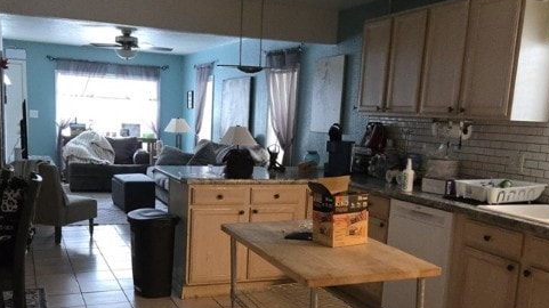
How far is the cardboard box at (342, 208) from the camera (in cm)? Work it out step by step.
Edge pixels: (338, 177), (338, 247)
Real size: about 28.1 cm
Size in pixels = 247 - 177 = 70 px
Focal length: about 550 px
Depth = focal length * real size / size in pixels = 550 * 28.1 / 70 = 220.8 cm
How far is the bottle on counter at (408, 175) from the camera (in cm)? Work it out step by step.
Edge pixels: (409, 157), (405, 193)
Real size: about 24.4 cm
Size in pixels = sqrt((409 - 405)^2 + (193 - 157)^2) = 36 px
Depth = focal length * real size / size in pixels = 550 * 24.4 / 36 = 372.8 cm
